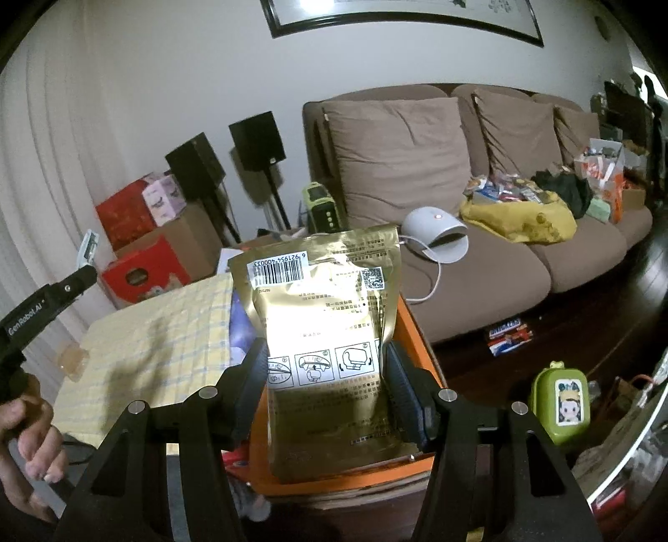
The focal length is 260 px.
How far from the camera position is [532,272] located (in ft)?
1.858

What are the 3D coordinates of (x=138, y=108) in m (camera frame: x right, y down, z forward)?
(-0.893, -0.794, 0.764)

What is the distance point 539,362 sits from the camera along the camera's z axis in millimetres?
676

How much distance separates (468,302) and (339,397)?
1.855 feet

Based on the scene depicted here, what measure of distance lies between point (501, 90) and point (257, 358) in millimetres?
1467

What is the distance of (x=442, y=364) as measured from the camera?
32.65 inches

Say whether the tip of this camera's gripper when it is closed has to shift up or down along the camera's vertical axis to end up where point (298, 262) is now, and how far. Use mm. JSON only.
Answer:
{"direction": "up", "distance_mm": 43}

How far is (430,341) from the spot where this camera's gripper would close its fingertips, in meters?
0.532

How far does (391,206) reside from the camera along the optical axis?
0.825m

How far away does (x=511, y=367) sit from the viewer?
715 millimetres

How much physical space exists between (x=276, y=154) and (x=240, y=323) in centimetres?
76.6

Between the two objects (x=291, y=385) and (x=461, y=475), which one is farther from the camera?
(x=291, y=385)

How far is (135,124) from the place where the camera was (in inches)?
31.50

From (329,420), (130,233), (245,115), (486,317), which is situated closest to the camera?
(329,420)

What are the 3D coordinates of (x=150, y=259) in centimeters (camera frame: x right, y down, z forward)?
(-62.4, -5.9, 74.9)

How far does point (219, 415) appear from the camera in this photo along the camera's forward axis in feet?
0.221

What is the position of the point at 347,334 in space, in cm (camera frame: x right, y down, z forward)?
(0.9, 2.6, 11.5)

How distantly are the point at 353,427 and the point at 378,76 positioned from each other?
1.273 m

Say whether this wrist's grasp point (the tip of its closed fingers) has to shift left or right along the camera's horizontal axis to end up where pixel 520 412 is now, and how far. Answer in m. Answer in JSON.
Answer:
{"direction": "right", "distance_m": 0.062}

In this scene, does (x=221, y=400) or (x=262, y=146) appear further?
(x=262, y=146)

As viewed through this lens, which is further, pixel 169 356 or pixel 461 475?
pixel 169 356

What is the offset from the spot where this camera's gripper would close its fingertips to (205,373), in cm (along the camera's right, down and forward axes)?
(-17.7, 10.4, 19.2)

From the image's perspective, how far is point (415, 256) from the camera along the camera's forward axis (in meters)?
0.709

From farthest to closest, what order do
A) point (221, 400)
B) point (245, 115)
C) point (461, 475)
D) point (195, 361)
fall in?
point (245, 115) → point (195, 361) → point (221, 400) → point (461, 475)

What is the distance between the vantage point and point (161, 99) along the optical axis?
2.565 ft

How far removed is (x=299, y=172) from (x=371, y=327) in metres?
1.160

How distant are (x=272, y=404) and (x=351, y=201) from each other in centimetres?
82.3
